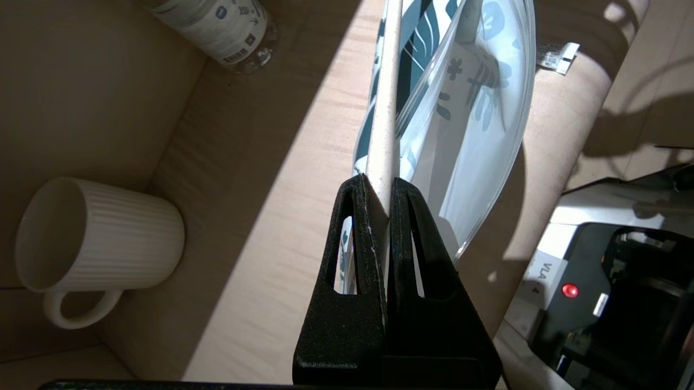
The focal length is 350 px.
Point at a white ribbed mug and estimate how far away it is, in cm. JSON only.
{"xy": [97, 244], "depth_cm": 26.1}
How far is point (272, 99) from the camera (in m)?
0.33
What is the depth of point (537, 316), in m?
0.66
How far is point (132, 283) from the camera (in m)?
0.30
